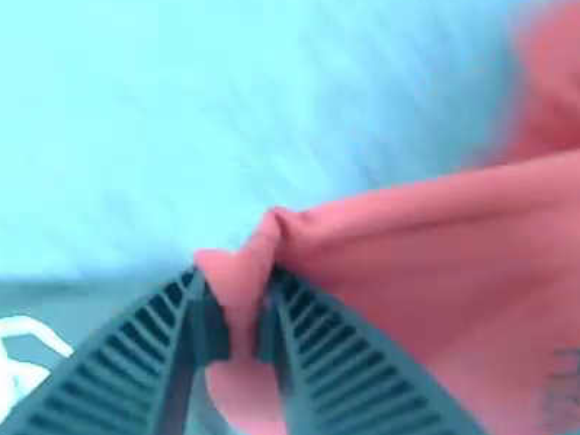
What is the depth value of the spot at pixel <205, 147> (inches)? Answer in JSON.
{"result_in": 14.4}
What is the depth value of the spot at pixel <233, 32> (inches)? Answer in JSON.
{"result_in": 14.8}
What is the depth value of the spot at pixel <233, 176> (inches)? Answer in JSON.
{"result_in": 14.1}
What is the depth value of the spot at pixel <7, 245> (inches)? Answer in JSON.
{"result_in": 15.0}
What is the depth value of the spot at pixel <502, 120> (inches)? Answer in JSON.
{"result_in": 13.0}
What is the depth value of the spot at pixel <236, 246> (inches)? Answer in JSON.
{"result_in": 13.7}
